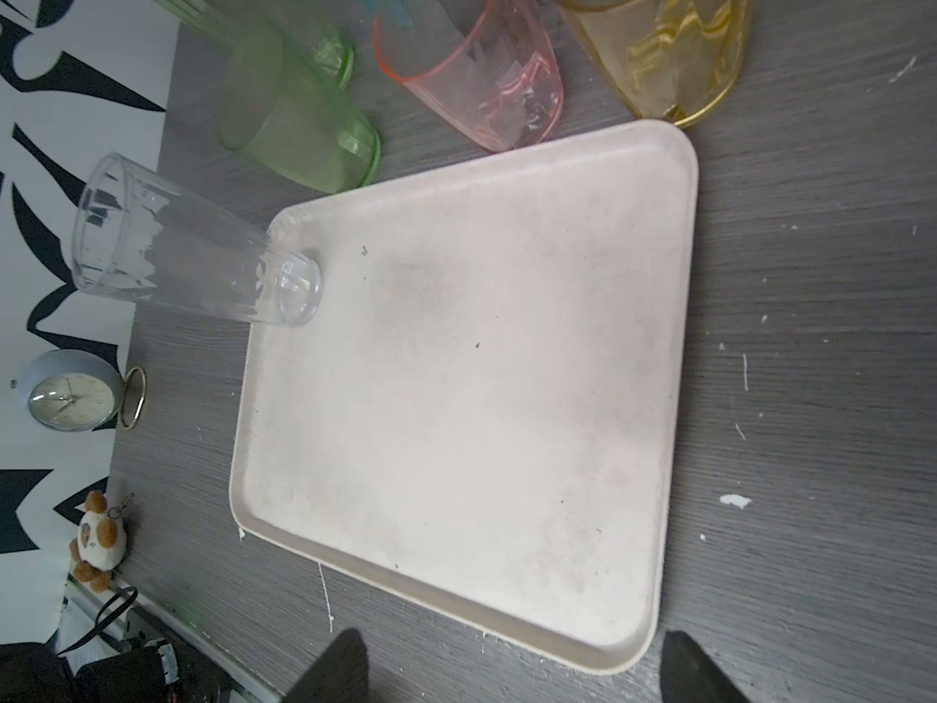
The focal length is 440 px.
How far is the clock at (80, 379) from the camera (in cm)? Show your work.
Real size ≈ 9.0 cm
Edges: (74, 431), (84, 351)
Size in the image = √((84 − 74)² + (431 − 351)²) = 81 px
Depth = focal length × real size ÷ size in the image = 440 × 9.0 ÷ 81 = 48.9 cm
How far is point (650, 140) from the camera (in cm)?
23.9
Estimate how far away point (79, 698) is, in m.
0.358
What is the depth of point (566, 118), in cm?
27.5
